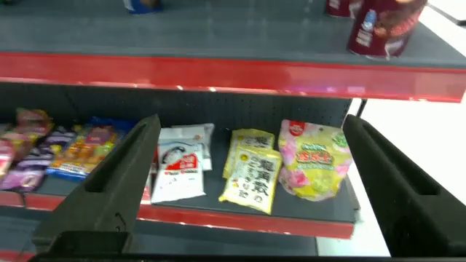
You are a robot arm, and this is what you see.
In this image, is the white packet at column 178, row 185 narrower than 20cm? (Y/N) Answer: Y.
